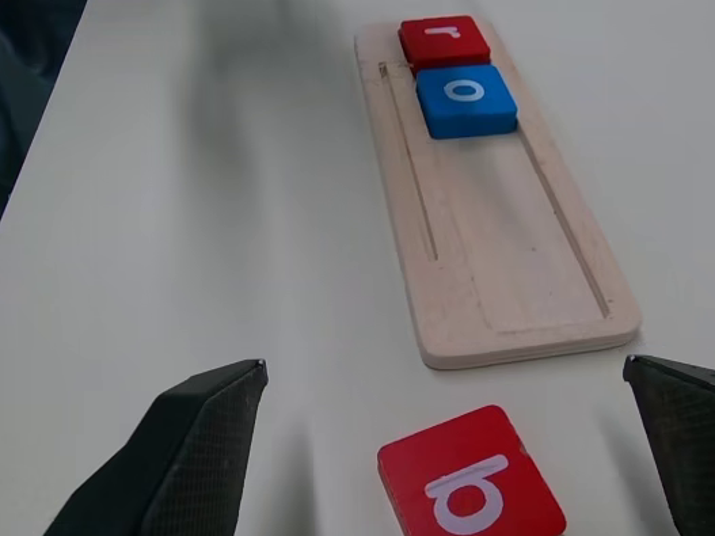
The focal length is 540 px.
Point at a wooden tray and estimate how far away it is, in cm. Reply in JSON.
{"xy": [512, 270], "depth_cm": 15.0}
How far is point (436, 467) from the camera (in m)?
0.110
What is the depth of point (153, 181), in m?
0.177
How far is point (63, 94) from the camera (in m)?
0.210
